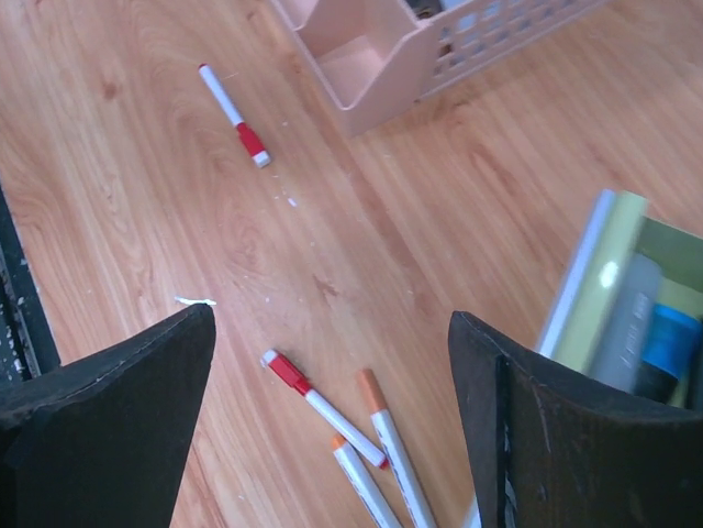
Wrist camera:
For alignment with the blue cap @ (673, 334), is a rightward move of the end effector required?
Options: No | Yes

Yes

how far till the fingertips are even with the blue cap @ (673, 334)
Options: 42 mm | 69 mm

42 mm

